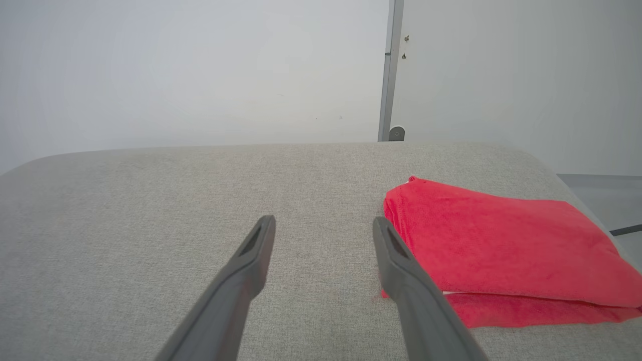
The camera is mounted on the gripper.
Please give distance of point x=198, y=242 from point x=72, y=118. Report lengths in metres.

0.813 metres.

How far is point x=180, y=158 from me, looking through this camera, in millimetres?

449 millimetres.

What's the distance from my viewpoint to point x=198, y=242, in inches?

11.4 inches.

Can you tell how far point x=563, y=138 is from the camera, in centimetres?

70.8 centimetres.

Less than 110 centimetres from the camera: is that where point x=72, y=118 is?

Yes.

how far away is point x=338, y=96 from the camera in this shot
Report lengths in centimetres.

62.6 centimetres.

